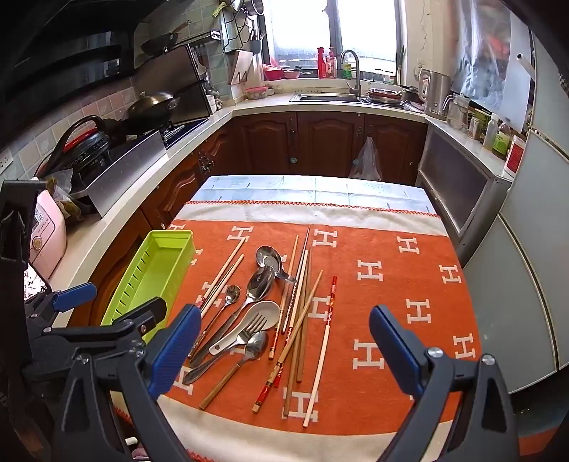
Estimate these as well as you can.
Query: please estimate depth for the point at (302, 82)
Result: The depth is 127.5 cm.
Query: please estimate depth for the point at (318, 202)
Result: The depth is 50.9 cm.
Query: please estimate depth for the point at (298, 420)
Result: The depth is 20.8 cm.
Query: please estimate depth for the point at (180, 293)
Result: The depth is 35.5 cm.
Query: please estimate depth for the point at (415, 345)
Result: The depth is 7.5 cm.
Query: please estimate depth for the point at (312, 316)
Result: The depth is 31.3 cm.
